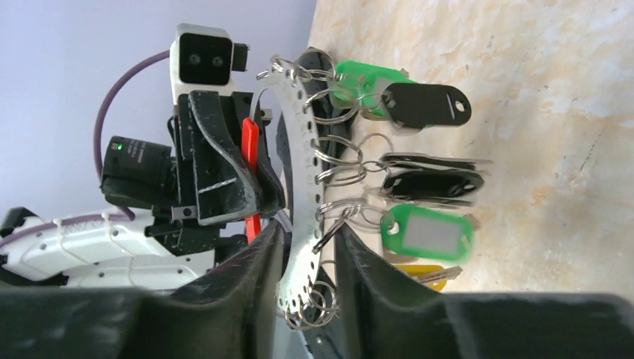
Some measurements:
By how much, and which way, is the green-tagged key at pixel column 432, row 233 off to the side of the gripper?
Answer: Right: 57 mm.
